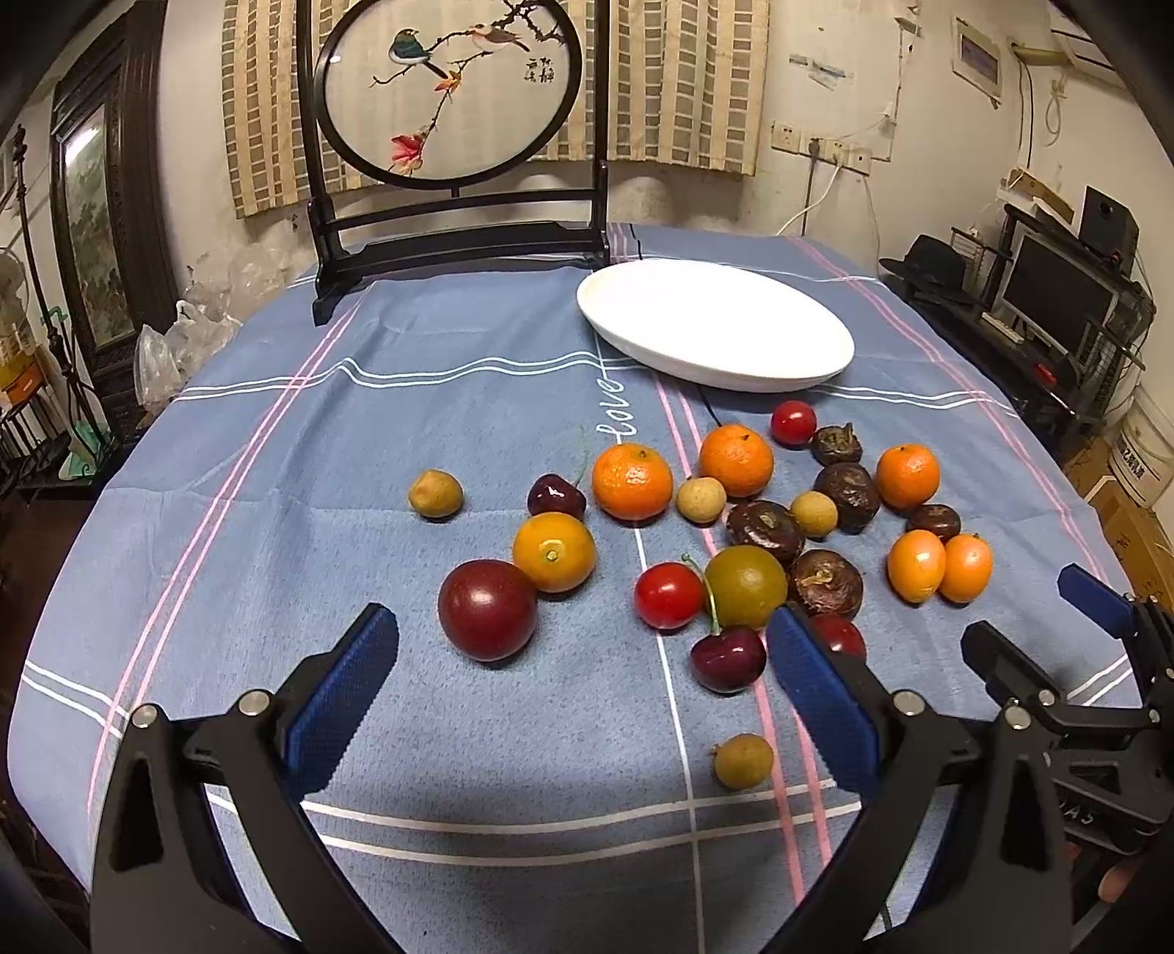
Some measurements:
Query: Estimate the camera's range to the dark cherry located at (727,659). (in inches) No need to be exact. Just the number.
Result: 6
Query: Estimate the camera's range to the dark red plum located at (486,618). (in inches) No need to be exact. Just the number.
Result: 6
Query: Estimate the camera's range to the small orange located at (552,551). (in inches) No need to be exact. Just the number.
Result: 7
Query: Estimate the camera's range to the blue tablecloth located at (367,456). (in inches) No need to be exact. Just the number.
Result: 11
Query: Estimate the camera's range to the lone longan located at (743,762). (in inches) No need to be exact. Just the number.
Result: 5
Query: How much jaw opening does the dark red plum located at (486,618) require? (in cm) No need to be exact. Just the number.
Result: 4
